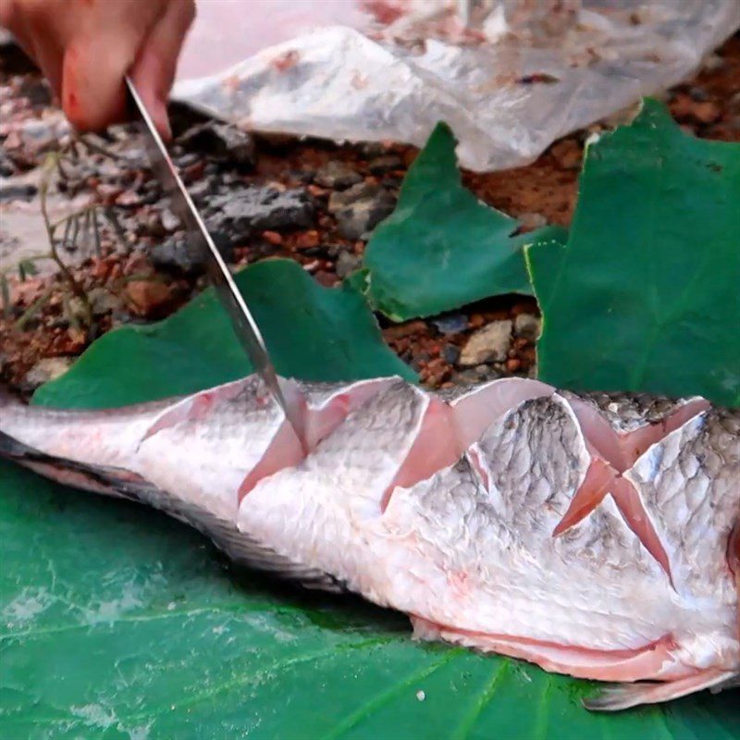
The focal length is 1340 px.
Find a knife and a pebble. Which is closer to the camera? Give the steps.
Knife: pixel (212, 254), depth ≈ 52.0 cm
Pebble: pixel (258, 212), depth ≈ 72.3 cm
Comparison: 52.0 < 72.3
Closer: knife
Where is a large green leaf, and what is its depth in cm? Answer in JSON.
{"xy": [216, 351], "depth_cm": 59.0}
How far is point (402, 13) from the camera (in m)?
0.843
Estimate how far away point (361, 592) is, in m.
0.484
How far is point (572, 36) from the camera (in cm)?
81.2
